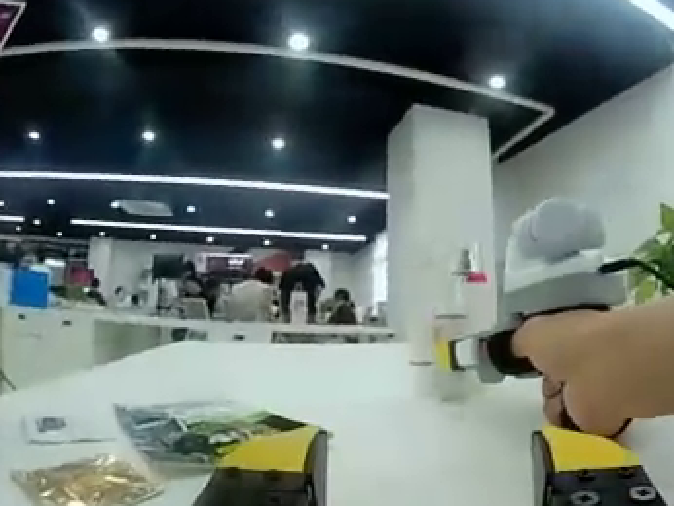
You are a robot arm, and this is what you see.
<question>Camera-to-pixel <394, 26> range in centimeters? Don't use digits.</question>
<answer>Two hundred forty-eight centimetres.</answer>
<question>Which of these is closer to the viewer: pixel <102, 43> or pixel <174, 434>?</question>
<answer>Pixel <174, 434>.</answer>
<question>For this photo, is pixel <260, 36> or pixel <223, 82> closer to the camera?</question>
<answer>Pixel <260, 36>.</answer>
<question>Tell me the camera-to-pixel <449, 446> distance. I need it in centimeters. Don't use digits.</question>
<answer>Twenty-two centimetres.</answer>
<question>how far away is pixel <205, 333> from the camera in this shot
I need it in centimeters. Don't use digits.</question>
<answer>Two hundred forty-eight centimetres.</answer>
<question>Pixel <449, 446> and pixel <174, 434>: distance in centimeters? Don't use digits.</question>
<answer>Seventeen centimetres.</answer>
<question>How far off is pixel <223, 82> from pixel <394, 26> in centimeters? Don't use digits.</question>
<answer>One hundred fifty-three centimetres.</answer>
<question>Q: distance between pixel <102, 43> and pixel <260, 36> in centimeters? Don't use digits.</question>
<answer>One hundred twenty centimetres.</answer>
